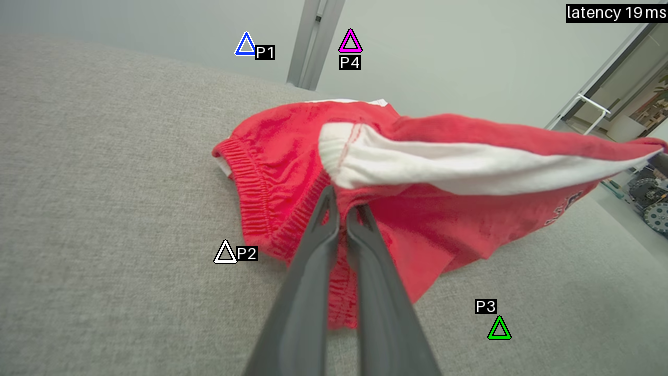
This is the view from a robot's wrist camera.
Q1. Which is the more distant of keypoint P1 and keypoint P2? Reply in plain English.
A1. Checking keypoint P1 against keypoint P2, the farther from the camera turns out to be keypoint P1.

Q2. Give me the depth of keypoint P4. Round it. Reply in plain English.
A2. Keypoint P4 sits 60 centimeters from the camera.

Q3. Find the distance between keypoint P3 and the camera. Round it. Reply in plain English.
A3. From where the picture was taken, keypoint P3 is about 17 centimeters away.

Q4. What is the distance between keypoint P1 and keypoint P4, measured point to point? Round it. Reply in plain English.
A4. In the real scene, keypoint P1 and keypoint P4 are separated by 24 centimeters, point to point.

